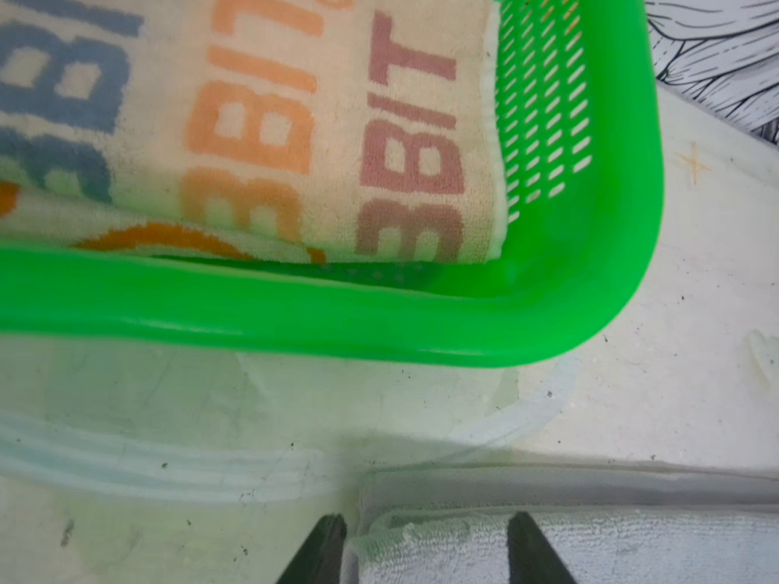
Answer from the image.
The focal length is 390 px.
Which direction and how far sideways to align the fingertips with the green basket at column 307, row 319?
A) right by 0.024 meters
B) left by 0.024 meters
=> B
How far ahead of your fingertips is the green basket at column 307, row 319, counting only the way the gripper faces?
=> 0.012 meters
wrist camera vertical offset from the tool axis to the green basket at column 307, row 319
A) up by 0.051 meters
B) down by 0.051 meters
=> A
